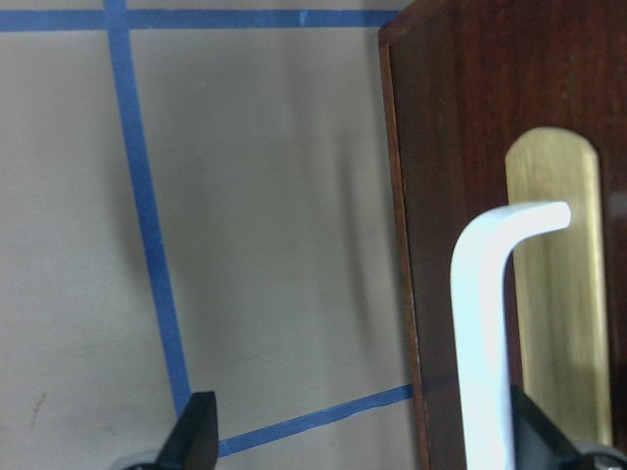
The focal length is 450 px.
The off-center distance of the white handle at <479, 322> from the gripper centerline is 36 mm to the right.
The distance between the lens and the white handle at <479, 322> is 135 mm.
